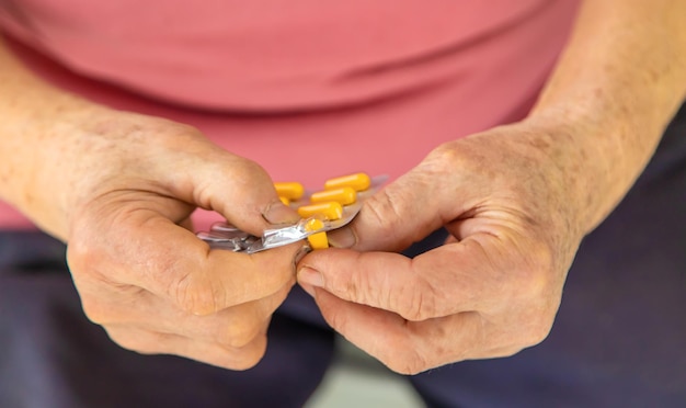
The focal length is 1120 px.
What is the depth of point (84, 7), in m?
0.544
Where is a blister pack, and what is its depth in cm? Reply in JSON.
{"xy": [309, 211], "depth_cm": 46.3}
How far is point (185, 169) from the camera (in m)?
0.461
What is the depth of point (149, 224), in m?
0.441
